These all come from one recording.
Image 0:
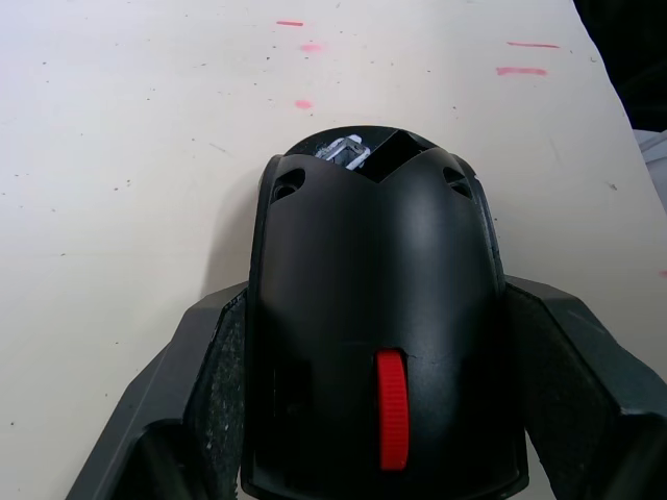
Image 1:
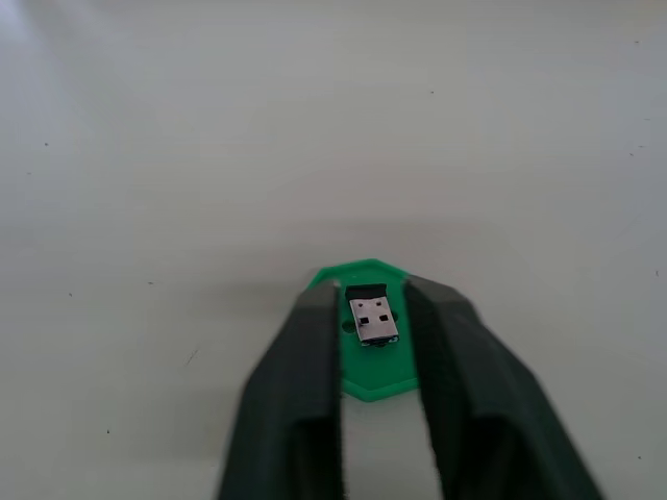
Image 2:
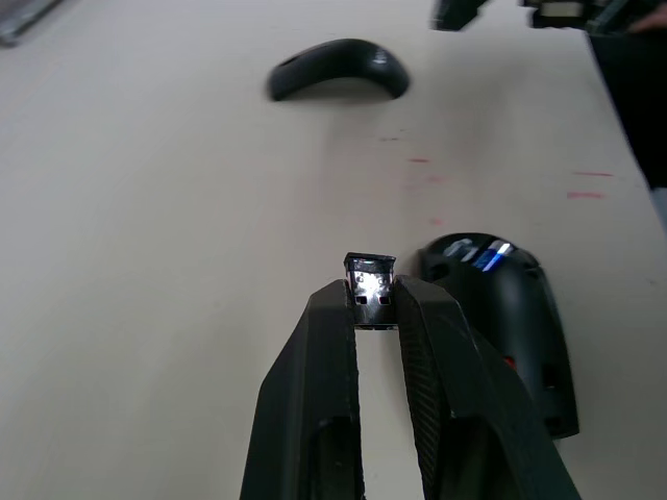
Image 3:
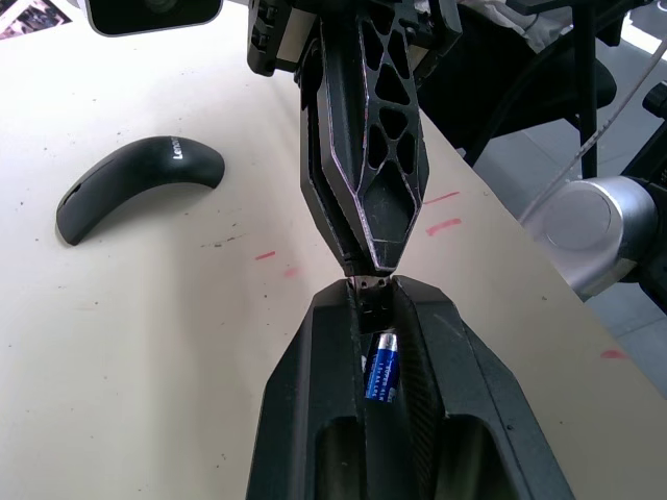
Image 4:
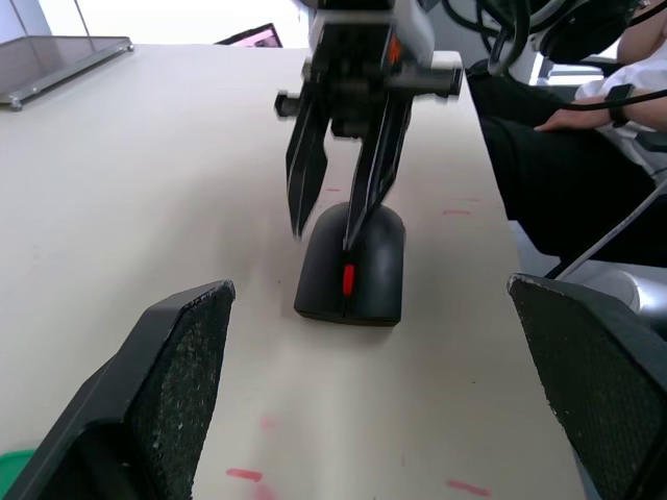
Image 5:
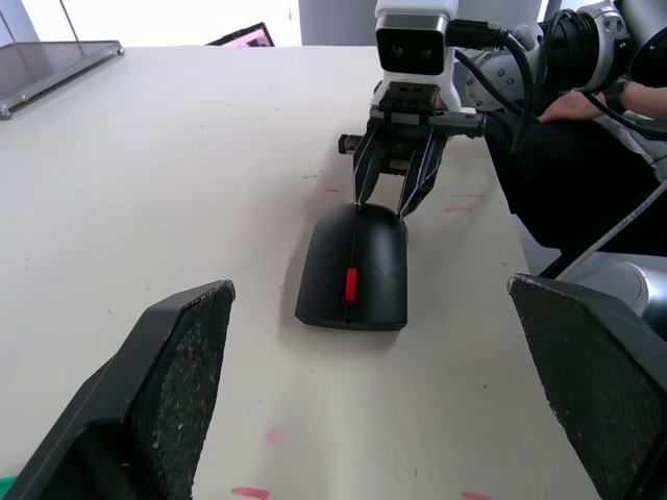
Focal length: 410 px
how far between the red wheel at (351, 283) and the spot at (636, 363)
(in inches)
The distance is about 5.9 in.
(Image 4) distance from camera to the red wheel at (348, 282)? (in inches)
I'd say 8.3 in.
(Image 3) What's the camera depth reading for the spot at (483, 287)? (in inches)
Maybe 7.9 in.
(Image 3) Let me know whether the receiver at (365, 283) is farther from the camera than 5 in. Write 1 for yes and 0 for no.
0
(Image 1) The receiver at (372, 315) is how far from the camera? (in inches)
5.1 in, roughly.
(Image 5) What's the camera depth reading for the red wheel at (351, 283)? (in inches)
Looks like 8.2 in.
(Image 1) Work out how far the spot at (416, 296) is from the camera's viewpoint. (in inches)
That's 3.5 in.
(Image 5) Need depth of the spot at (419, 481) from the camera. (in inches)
Around 6.4 in.
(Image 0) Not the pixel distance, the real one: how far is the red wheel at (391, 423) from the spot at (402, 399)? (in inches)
That's roughly 0.2 in.
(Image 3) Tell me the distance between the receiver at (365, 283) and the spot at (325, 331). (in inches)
Best guess: 1.2 in.
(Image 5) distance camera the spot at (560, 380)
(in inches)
3.2 in from the camera.
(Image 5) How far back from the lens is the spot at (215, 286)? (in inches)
That's 3.7 in.
